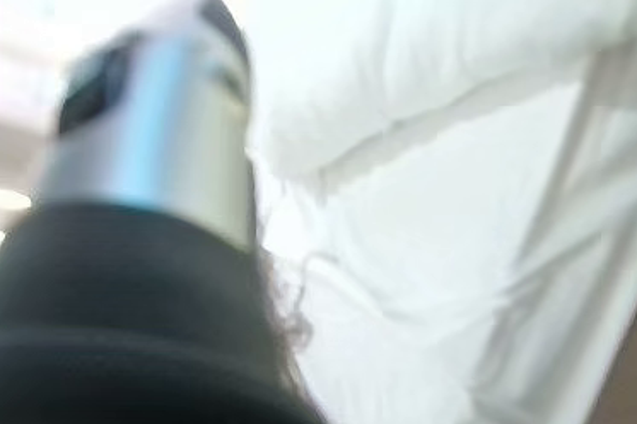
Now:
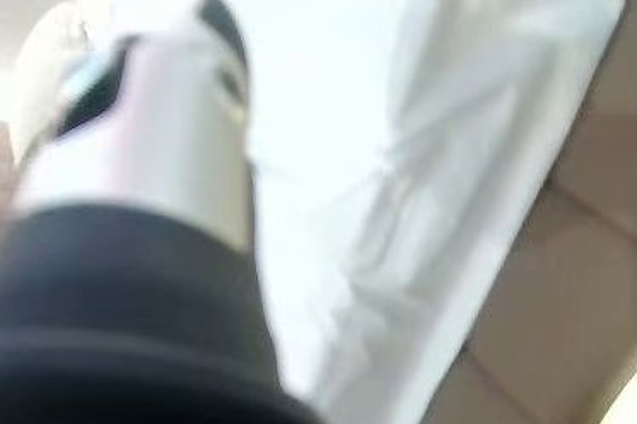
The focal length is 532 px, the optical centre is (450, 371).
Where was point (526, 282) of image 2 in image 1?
[630, 392]
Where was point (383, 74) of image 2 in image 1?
[503, 234]
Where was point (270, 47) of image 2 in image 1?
[407, 225]
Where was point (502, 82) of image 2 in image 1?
[599, 232]
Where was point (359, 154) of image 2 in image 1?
[483, 294]
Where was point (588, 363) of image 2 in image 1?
out of view
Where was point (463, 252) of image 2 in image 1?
[569, 368]
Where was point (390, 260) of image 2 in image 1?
[506, 377]
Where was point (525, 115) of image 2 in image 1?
[619, 255]
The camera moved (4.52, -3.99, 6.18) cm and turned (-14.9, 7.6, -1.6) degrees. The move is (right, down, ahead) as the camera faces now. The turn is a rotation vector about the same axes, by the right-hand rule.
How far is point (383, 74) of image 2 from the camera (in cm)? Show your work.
In image 1: (503, 234)
Lens distortion: too large to triangulate
Estimated depth: about 45.4 cm
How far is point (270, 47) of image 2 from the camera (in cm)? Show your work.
In image 1: (407, 225)
Lens distortion: too large to triangulate
Estimated depth: about 56.3 cm
